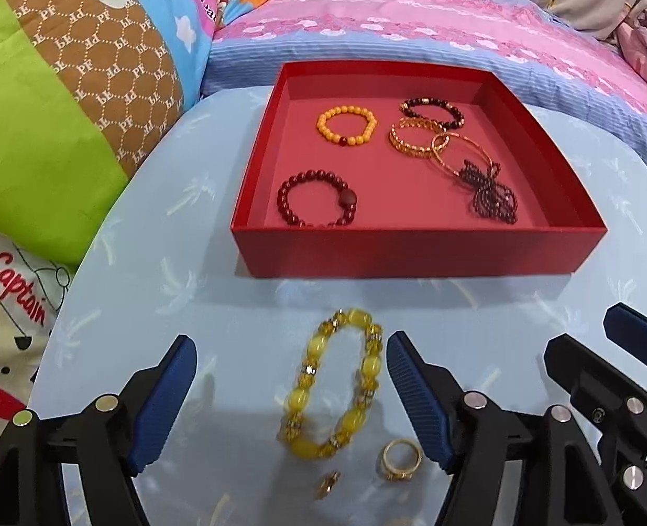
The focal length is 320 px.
depth from camera for the surface at (280, 126)
(A) 28 cm
(B) 17 cm
Answer:
A
depth from camera for the pink-and-blue striped cover at (394, 25)
(A) 41 cm
(B) 21 cm
Answer:
A
depth from camera for the round pale-blue table at (163, 277)
(A) 68 cm
(B) 30 cm
(C) 20 cm
(D) 45 cm
Answer:
C
depth from camera for the surface at (434, 242)
(A) 16 cm
(B) 10 cm
Answer:
A
depth from camera for the open red cardboard box at (415, 251)
(A) 17 cm
(B) 11 cm
(C) 43 cm
(D) 27 cm
Answer:
A
depth from camera for the surface at (454, 287)
(A) 10 cm
(B) 19 cm
(C) 36 cm
(D) 68 cm
Answer:
B
